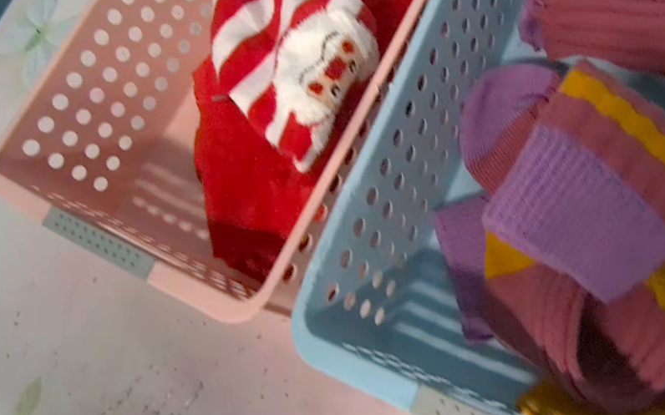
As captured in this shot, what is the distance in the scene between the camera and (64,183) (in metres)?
0.398

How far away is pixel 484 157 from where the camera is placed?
316mm

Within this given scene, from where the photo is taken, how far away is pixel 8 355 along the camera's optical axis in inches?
17.21

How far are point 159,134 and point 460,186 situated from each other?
0.225m

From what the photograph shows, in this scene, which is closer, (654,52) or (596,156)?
(596,156)

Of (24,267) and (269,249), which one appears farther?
(24,267)

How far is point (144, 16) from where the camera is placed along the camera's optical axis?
1.338ft

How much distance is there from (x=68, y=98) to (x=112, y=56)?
36 mm

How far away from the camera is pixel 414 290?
31.4cm

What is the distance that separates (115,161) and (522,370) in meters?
0.295

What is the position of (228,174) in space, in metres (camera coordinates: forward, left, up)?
(0.335, 0.053, 0.016)

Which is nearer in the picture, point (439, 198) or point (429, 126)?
point (429, 126)

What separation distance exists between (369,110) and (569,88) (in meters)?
0.102

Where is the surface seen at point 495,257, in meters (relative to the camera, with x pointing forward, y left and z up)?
(0.285, -0.086, -0.025)

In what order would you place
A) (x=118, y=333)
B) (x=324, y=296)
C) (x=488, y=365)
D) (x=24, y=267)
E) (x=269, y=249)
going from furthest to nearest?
(x=24, y=267) > (x=118, y=333) > (x=269, y=249) > (x=488, y=365) > (x=324, y=296)

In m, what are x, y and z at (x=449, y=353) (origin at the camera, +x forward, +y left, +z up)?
(0.295, -0.064, -0.073)

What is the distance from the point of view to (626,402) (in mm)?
213

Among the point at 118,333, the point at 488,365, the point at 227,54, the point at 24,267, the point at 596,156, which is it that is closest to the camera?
the point at 596,156

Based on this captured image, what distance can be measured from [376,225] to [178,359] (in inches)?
6.66

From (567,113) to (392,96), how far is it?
0.095m

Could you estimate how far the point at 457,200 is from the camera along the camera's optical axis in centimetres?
32.1

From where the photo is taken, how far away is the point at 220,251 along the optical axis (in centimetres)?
33.6

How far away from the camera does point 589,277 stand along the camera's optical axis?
8.06 inches
